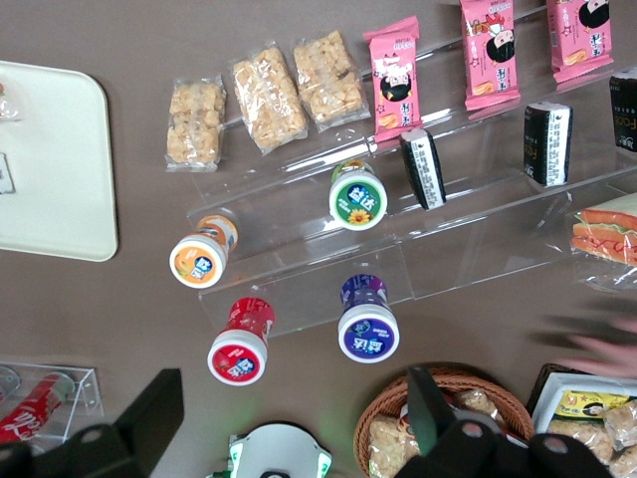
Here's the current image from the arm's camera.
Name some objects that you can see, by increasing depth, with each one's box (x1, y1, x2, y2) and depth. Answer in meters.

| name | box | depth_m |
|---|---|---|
| purple lid jar | [338, 274, 399, 363] | 0.347 |
| wrapped sandwich | [571, 193, 637, 266] | 0.347 |
| black packaged box | [524, 102, 573, 186] | 0.359 |
| green lid jar | [329, 158, 387, 231] | 0.364 |
| black packaged box | [400, 128, 446, 210] | 0.375 |
| pink snack package | [460, 0, 521, 111] | 0.392 |
| pink snack package | [546, 0, 613, 83] | 0.394 |
| pink snack package | [363, 17, 422, 142] | 0.406 |
| white tray | [0, 61, 117, 262] | 0.531 |
| black packaged box | [0, 152, 15, 194] | 0.537 |
| clear acrylic riser | [188, 9, 637, 336] | 0.569 |
| red soda can | [0, 371, 76, 443] | 0.593 |
| white tray | [532, 372, 637, 433] | 0.607 |
| brown wicker basket | [353, 367, 534, 477] | 0.618 |
| clear acrylic riser | [0, 361, 104, 451] | 0.695 |

